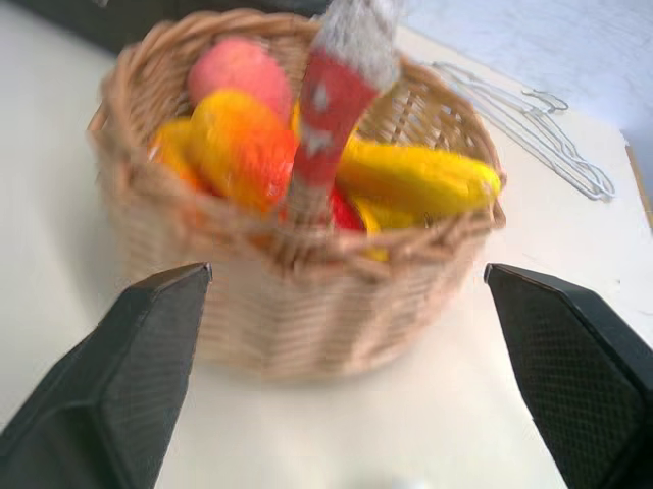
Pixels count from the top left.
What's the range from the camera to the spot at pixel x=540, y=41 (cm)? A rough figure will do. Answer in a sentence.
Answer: Seen from the camera, the spot at pixel x=540, y=41 lies at a depth of 58 cm.
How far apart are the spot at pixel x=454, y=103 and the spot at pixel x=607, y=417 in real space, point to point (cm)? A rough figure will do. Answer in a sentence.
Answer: The distance separating the spot at pixel x=454, y=103 and the spot at pixel x=607, y=417 is roughly 22 cm.
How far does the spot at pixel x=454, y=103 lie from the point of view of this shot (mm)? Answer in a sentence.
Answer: The camera sees the spot at pixel x=454, y=103 at a depth of 245 mm.
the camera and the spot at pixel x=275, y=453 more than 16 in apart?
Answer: no
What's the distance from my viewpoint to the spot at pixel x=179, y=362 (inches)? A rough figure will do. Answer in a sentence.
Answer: Looking through the camera, the spot at pixel x=179, y=362 is about 3 in away.
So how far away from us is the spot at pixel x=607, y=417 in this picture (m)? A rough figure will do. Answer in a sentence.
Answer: The spot at pixel x=607, y=417 sits 0.06 m from the camera.
